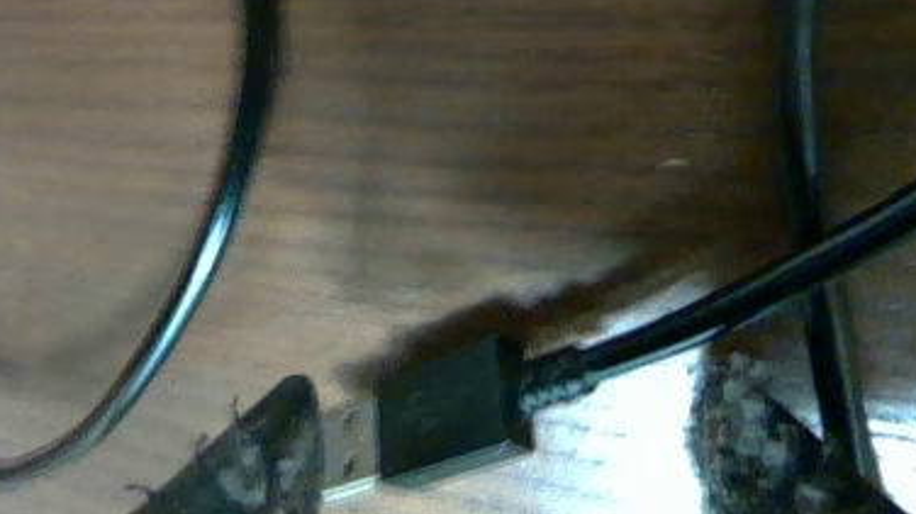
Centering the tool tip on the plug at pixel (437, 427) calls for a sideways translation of 7mm left.
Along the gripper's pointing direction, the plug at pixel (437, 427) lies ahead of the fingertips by 6mm.
